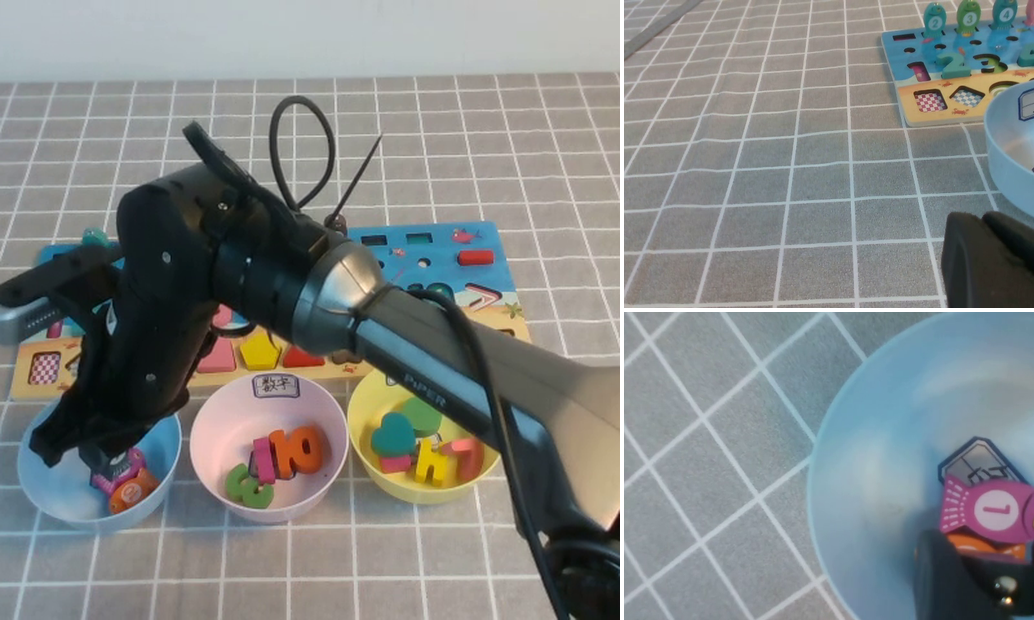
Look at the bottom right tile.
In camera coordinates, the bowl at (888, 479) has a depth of 0.184 m.
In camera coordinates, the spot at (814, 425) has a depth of 0.197 m.
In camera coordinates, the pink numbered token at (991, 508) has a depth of 0.162 m.
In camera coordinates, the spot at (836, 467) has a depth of 0.165 m.
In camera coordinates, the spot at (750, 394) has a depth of 0.205 m.
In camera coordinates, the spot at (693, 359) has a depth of 0.212 m.
